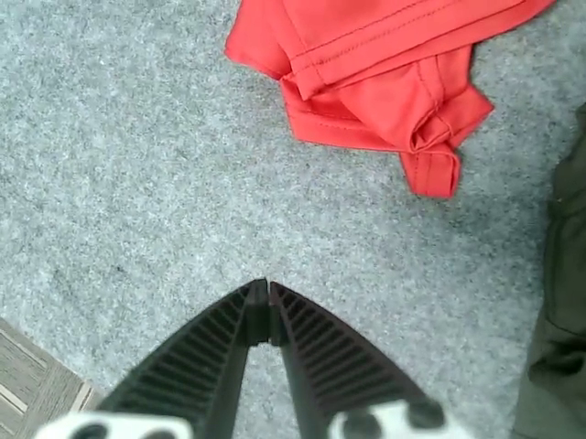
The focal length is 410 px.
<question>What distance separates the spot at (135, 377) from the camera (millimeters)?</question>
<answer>About 87 mm</answer>
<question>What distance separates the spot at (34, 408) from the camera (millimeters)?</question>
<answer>About 1122 mm</answer>
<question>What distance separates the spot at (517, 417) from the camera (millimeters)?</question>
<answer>About 203 mm</answer>
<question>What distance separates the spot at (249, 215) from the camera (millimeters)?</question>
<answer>About 232 mm</answer>
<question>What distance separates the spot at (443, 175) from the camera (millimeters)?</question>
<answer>About 197 mm</answer>
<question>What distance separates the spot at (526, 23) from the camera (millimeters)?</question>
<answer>About 192 mm</answer>
